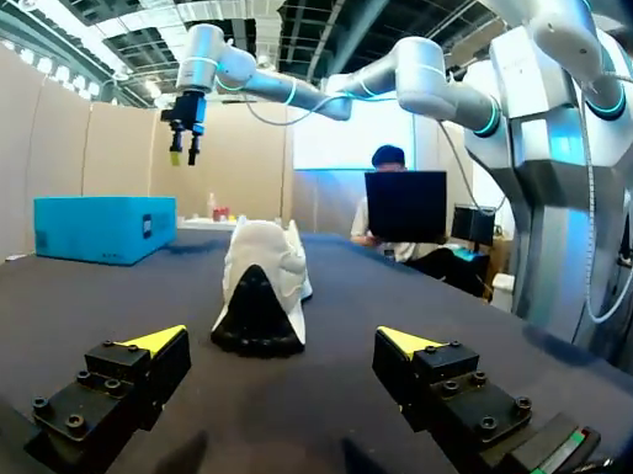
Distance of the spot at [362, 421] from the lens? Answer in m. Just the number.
0.14

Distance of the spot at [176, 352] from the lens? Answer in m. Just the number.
0.09

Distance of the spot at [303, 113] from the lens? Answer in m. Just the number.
2.15

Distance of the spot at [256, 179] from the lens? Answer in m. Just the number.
2.39

